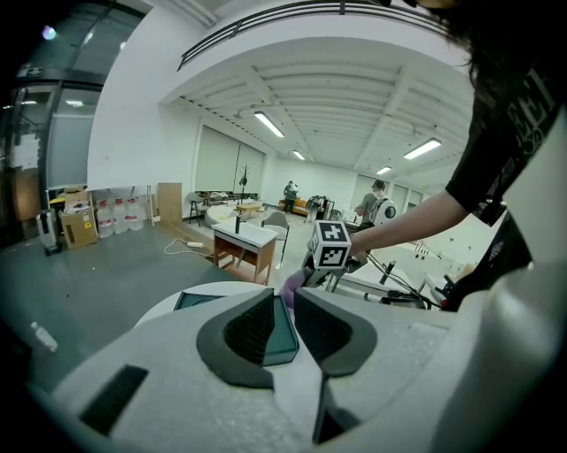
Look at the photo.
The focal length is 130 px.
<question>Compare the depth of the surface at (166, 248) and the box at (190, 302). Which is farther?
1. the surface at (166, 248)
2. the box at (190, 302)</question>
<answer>1</answer>
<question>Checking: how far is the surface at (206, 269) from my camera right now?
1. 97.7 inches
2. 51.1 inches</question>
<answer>2</answer>
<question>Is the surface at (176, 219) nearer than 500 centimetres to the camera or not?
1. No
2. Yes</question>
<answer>2</answer>
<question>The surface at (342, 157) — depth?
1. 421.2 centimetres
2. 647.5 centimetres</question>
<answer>1</answer>
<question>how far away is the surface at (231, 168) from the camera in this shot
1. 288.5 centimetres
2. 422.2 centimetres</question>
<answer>2</answer>
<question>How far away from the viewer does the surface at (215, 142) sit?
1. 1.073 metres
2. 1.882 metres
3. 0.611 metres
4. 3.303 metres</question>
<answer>4</answer>
